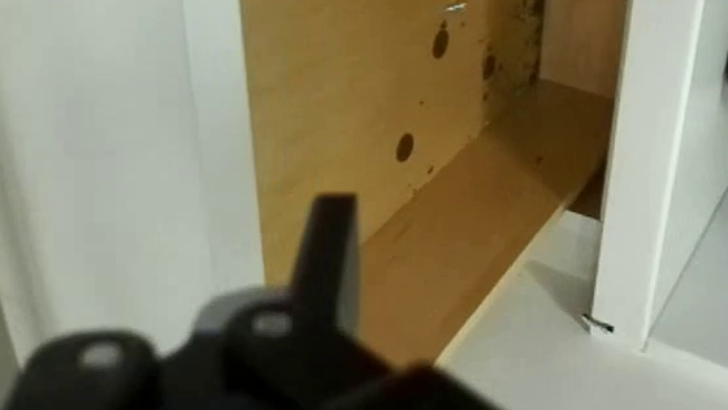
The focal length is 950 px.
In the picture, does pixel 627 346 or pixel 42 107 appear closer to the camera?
pixel 42 107

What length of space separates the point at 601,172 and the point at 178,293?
48.3cm

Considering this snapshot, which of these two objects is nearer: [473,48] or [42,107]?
[42,107]

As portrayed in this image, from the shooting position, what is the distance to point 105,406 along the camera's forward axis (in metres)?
0.103

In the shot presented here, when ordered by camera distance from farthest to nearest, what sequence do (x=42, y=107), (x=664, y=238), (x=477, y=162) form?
(x=477, y=162) > (x=664, y=238) > (x=42, y=107)

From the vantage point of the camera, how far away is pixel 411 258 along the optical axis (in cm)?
60.3

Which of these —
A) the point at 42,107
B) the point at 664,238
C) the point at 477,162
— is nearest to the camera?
the point at 42,107

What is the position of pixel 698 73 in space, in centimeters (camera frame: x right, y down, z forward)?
(19.4, -7.6, 53.7)

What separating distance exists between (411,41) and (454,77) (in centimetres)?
7.6

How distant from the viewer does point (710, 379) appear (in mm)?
611

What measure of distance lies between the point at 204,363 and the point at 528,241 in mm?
516

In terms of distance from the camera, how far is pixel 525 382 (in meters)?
0.616

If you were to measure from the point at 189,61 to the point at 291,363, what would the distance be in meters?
0.134

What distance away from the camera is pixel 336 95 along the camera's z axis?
0.524m

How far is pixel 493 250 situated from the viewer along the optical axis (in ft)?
2.002

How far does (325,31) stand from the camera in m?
0.493

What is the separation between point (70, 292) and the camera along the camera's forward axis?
31.6cm

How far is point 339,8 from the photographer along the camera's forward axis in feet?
1.631

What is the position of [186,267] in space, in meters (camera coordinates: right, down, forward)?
(-0.049, 0.017, 0.272)

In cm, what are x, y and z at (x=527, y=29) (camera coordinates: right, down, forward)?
(12.7, -13.7, 72.6)

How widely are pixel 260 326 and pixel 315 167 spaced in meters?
0.416

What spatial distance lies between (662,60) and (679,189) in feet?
0.332

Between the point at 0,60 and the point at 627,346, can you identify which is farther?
the point at 627,346
